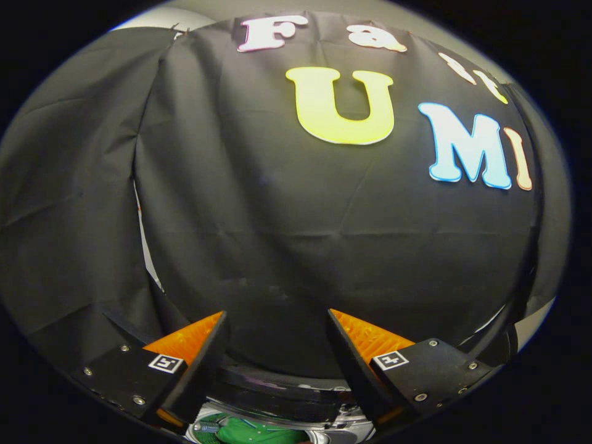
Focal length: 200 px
**What's the distance to the black cloth wall at (312, 234) from the camera position?**
52.9 centimetres

**Work out how far point (175, 187) is from the black cloth wall at (312, 234).**
39.8 centimetres

**Based on this photo, what's the distance between point (351, 142) and point (214, 106)?**
39.7 centimetres

**Camera-to-point (175, 187) range?**
46.7 centimetres

**Distance of point (233, 298) relative to point (337, 258)?**
33.7 centimetres

